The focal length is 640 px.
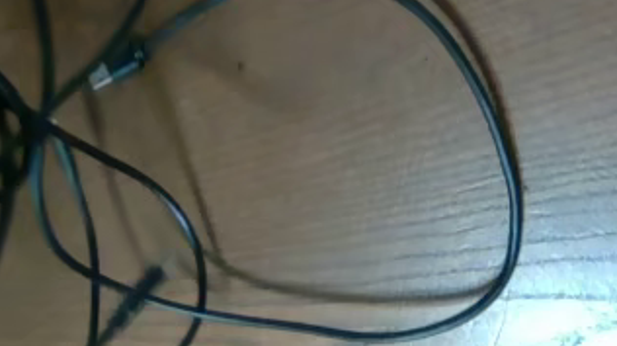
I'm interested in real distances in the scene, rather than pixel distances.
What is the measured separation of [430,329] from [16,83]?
268 mm

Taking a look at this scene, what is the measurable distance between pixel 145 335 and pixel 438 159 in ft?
0.670

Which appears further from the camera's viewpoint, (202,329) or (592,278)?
(202,329)

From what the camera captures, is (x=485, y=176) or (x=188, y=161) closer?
(x=485, y=176)

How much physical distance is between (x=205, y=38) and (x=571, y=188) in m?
0.174

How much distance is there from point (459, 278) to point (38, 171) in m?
0.253

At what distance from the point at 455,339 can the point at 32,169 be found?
0.262 meters

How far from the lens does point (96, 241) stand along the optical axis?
364 millimetres

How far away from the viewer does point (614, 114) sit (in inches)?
8.75

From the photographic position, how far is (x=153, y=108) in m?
0.323

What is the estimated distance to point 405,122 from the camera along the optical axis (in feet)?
0.855

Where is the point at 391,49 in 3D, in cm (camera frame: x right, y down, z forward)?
(3.4, -5.0, 25.7)

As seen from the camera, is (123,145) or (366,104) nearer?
(366,104)

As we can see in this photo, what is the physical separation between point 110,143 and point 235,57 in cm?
9.5

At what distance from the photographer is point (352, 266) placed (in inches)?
11.28

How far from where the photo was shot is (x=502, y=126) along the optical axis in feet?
0.794

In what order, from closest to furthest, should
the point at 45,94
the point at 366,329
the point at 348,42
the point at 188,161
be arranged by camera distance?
the point at 348,42
the point at 366,329
the point at 188,161
the point at 45,94

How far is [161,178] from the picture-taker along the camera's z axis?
13.01 inches

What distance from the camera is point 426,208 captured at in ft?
0.864

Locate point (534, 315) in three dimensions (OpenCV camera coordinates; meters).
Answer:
(0.091, 0.058, 0.251)

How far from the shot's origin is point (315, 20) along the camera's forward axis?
0.271 metres

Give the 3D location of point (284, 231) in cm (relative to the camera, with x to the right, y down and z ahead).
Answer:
(-1.1, 2.8, 30.0)

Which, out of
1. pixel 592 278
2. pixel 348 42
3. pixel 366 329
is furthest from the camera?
pixel 366 329
